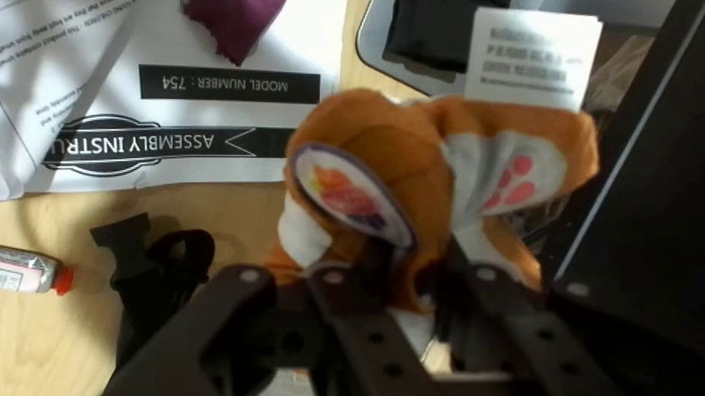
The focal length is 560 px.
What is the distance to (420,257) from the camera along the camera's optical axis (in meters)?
0.14

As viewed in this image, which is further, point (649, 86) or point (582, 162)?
point (649, 86)

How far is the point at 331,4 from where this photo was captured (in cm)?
35.8

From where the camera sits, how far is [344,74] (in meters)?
0.38

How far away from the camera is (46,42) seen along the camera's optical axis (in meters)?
0.25

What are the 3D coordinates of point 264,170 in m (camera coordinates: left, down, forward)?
(0.060, -0.019, 0.373)

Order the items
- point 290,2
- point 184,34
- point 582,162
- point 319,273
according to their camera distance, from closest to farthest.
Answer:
point 319,273, point 582,162, point 184,34, point 290,2

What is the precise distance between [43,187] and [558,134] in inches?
10.78

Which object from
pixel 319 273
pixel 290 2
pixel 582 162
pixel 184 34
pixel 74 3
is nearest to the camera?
pixel 319 273

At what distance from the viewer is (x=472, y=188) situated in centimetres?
14.4

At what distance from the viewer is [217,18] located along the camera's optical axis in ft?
1.05

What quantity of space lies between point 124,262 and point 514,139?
0.843ft

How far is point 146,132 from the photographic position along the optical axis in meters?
0.32

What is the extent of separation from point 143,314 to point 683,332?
0.961 feet

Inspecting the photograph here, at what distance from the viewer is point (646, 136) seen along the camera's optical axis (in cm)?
26.7

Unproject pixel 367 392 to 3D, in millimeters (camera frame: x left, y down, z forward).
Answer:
(-2, 29, 83)

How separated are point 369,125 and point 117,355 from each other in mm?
295

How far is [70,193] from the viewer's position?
12.33 inches

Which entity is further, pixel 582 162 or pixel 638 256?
pixel 638 256

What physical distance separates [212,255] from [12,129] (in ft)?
0.47

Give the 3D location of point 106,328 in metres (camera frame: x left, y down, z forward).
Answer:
(0.160, 0.085, 0.351)

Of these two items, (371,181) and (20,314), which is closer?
(371,181)
